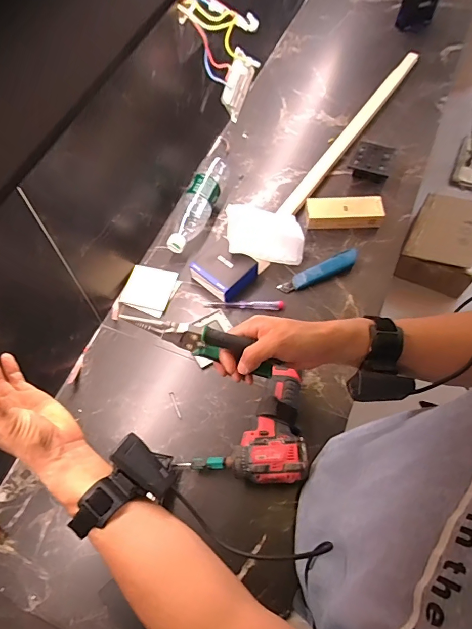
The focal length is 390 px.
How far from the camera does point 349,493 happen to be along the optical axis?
398mm

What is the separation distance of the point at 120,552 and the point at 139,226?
1.961 feet

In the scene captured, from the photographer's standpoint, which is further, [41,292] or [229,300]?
[229,300]

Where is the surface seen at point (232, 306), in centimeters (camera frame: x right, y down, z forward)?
(-0.9, -0.9, 71.0)

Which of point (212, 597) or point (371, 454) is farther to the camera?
point (371, 454)

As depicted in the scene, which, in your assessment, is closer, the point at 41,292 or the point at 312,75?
the point at 41,292

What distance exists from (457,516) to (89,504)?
309 millimetres

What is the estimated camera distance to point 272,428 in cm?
54.4

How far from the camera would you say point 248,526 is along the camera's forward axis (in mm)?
527

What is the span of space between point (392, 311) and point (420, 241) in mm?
312

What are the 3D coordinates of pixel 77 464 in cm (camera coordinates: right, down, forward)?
(-16.5, 15.6, 37.1)

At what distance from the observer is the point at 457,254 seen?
1.751 meters

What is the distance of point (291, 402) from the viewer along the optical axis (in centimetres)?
56.5

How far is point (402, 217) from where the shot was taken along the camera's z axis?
2.721 ft

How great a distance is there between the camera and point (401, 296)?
184.8 centimetres

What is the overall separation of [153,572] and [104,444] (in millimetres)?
298

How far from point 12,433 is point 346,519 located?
342 millimetres

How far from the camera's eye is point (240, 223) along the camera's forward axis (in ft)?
2.442

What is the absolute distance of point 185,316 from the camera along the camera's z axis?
699mm

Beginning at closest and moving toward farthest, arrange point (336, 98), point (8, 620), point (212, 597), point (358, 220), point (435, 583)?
1. point (435, 583)
2. point (212, 597)
3. point (8, 620)
4. point (358, 220)
5. point (336, 98)

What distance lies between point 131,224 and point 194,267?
0.524 ft

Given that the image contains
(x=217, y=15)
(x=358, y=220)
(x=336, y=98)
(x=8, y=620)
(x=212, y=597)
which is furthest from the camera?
(x=336, y=98)

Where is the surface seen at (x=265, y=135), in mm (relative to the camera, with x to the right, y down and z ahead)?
(60, -394, 947)
